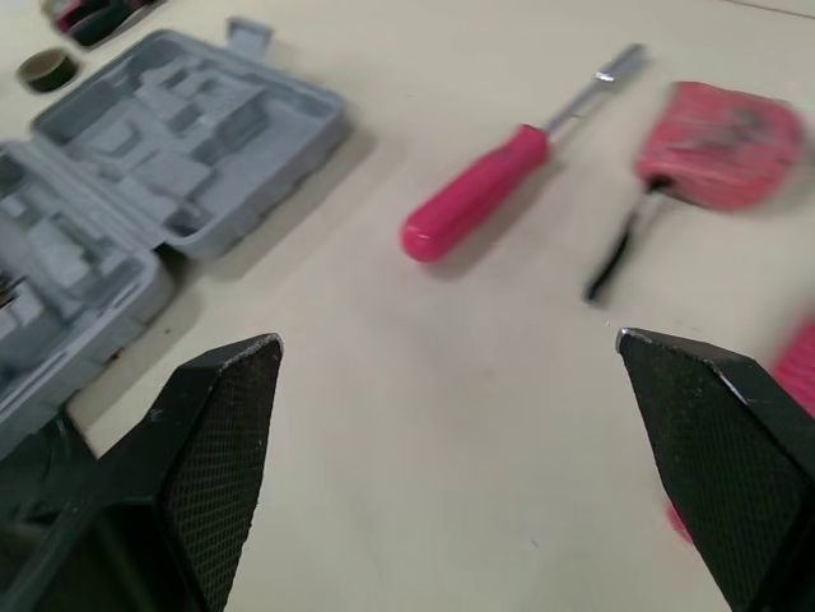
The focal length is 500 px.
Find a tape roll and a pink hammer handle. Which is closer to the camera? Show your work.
Tape roll: at (46, 70), depth ≈ 38.5 cm
Pink hammer handle: at (439, 223), depth ≈ 21.2 cm
Compare the depths: 21.2 < 38.5
Closer: pink hammer handle
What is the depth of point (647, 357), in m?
0.090
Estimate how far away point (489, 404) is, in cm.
18.6
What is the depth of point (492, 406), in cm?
18.5
